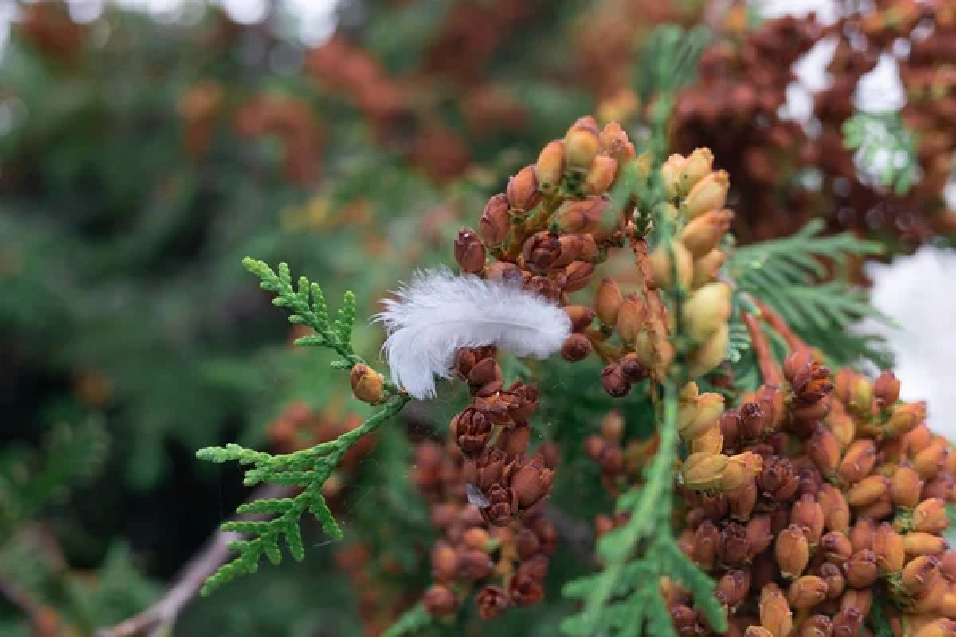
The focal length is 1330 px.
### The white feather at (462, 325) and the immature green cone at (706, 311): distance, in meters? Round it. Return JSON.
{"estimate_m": 0.05}

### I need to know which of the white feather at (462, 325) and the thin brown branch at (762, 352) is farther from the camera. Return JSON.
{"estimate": "thin brown branch"}

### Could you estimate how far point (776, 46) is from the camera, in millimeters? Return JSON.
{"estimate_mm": 414}

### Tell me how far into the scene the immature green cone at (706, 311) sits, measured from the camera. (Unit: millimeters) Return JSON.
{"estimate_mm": 261}

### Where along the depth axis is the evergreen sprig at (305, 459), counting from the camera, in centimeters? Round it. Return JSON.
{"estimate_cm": 29}

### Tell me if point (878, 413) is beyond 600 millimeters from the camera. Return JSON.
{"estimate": false}

